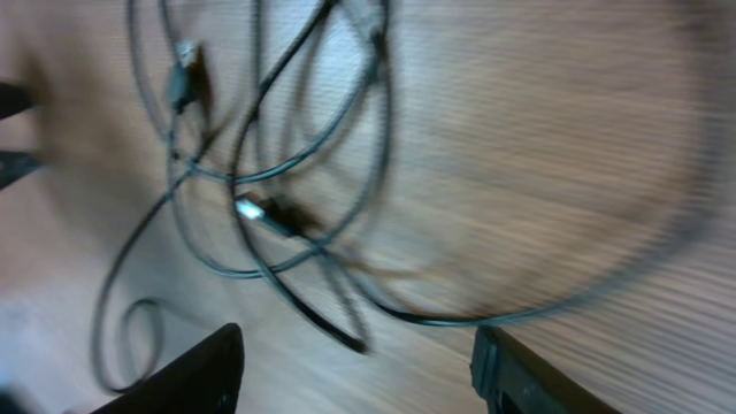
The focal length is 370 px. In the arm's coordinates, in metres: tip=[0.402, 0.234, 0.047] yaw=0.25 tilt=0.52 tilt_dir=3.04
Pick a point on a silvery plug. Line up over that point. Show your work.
Silvery plug: pixel (250, 212)
Spot straight below the gripper: (434, 265)
Error right in the image: about -0.092 m
Error up in the image: about 0.009 m
Image right, in the arm's axes = (cos(yaw), sin(yaw)) = (cos(0.25), sin(0.25)) = (0.969, 0.247)
Image up, in the arm's axes = (-sin(yaw), cos(yaw)) = (-0.247, 0.969)
Move = error right * image right + error up * image up = -0.092 * (0.969, 0.247) + 0.009 * (-0.247, 0.969) = (-0.091, -0.014) m
New position = tip + move = (0.402, 0.234) + (-0.091, -0.014) = (0.311, 0.220) m
Distance to move = sqrt((-0.091)^2 + (-0.014)^2) = 0.092 m
Lined up already (within 0.02 m)? 0.092 >= 0.02, so no
